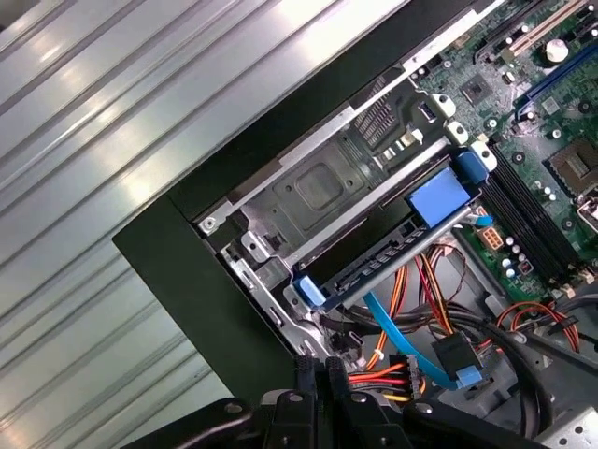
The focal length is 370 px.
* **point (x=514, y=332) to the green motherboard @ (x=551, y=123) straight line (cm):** 19.3
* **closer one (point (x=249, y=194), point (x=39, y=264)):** point (x=249, y=194)
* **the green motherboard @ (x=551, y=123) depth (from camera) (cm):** 33.4
